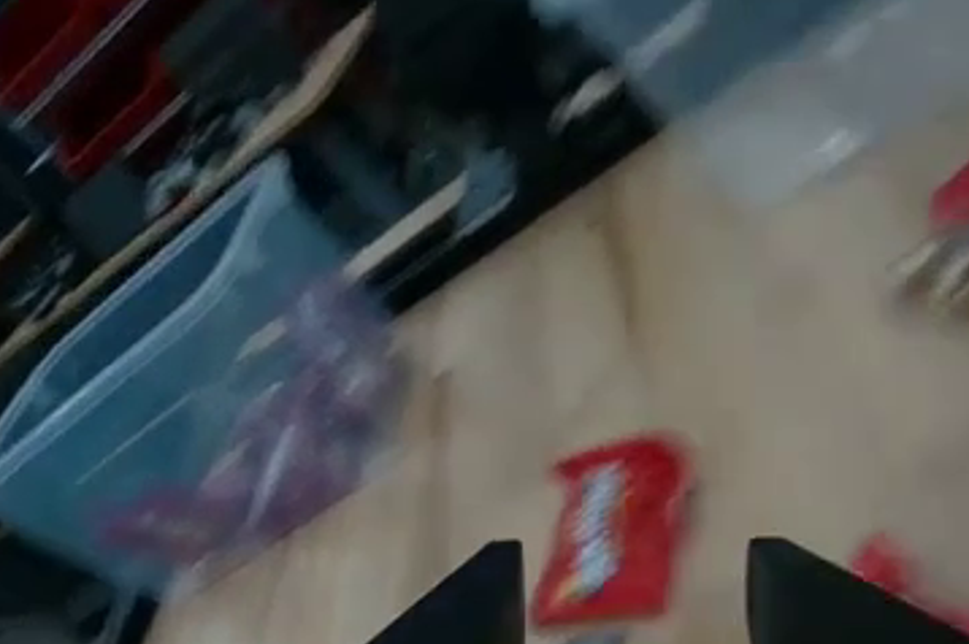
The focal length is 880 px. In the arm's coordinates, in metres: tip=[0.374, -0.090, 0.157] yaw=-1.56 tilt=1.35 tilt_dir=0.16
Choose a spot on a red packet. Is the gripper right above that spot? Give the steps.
Red packet: pixel (626, 477)
Spot straight below the gripper: below the image
Error right in the image ≈ -0.061 m
Error up in the image ≈ 0.200 m
Image right, in the arm's axes = (cos(yaw), sin(yaw)) = (cos(-1.56), sin(-1.56)) = (0.011, -1.000)
Image up, in the arm's axes = (-sin(yaw), cos(yaw)) = (1.000, 0.011)
Move = error right * image right + error up * image up = -0.061 * (0.011, -1.000) + 0.200 * (1.000, 0.011) = (0.199, 0.063) m
Target = tip + move = (0.374, -0.090) + (0.199, 0.063) = (0.573, -0.027) m
Distance to move = sqrt(0.199^2 + 0.063^2) = 0.209 m
Lined up (within 0.02 m)? 0.209 >= 0.02, so no
